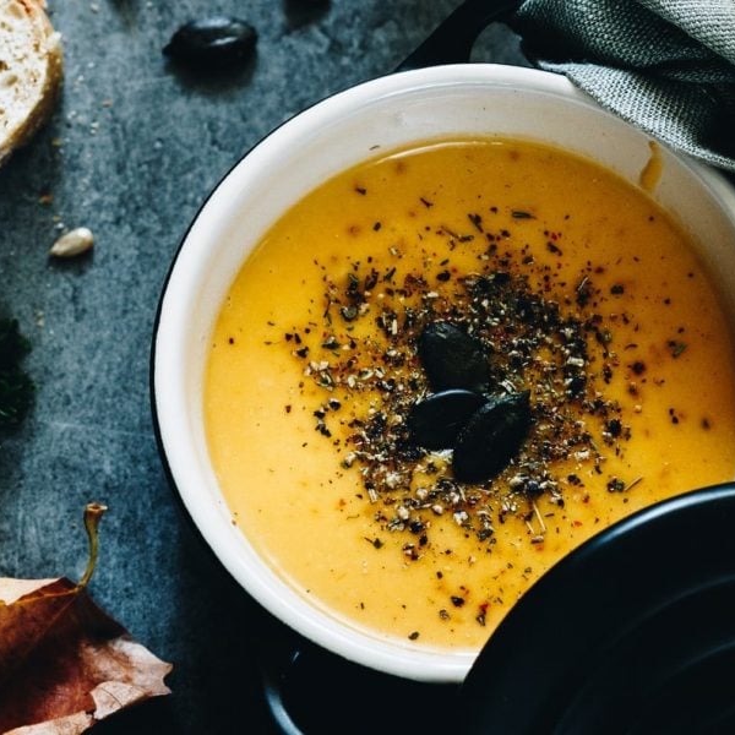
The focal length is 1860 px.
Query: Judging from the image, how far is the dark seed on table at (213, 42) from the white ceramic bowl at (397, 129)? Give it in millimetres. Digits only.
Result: 43
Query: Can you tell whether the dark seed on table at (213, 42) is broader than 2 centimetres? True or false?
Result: false
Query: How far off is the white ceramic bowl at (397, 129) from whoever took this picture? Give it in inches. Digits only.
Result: 12.1
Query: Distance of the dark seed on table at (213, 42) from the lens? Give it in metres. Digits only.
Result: 0.329
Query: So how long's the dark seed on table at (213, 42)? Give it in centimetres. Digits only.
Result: 1.7
